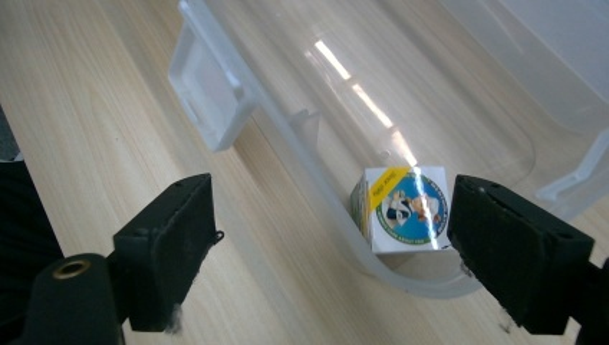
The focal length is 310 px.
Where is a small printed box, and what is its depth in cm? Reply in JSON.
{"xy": [400, 200], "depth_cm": 16.5}
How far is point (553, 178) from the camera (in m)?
0.238
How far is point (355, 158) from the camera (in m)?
0.243
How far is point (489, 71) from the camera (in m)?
0.267
